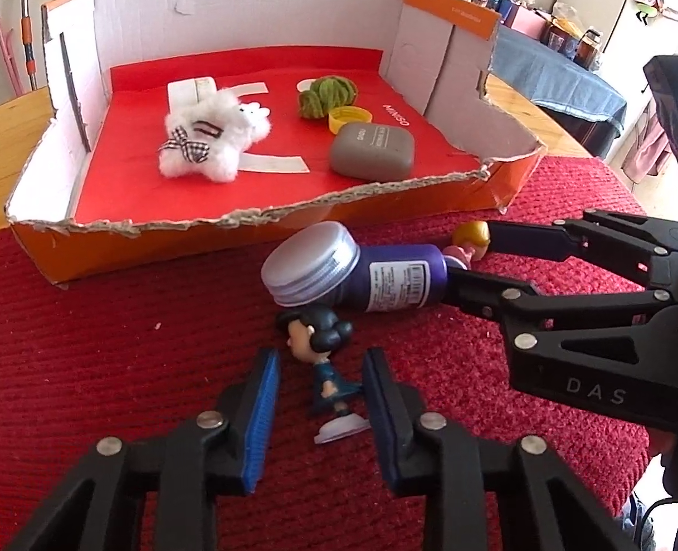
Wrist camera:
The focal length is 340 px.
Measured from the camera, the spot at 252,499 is 9.7 cm away.
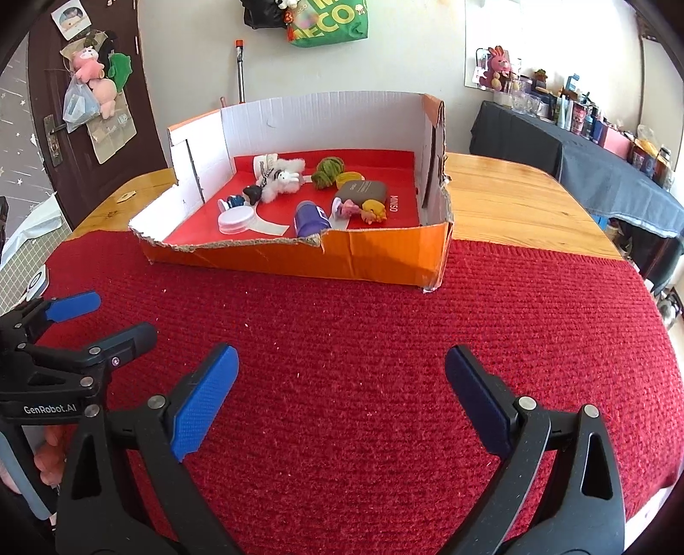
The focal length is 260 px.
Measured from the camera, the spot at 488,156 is 94.8 cm away.
